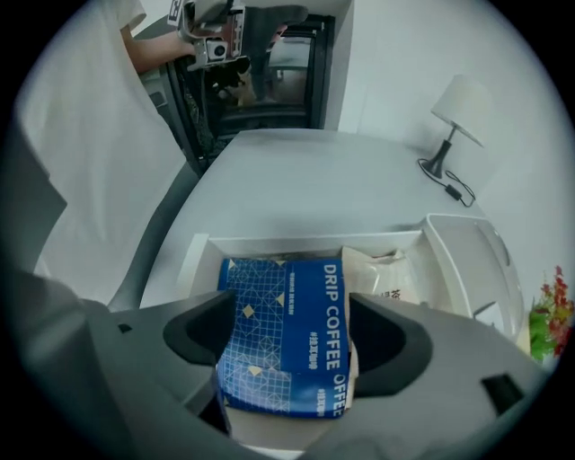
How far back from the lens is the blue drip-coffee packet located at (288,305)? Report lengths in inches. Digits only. 4
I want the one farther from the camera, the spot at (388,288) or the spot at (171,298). spot at (171,298)
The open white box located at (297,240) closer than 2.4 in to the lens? no
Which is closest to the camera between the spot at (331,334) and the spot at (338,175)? spot at (331,334)
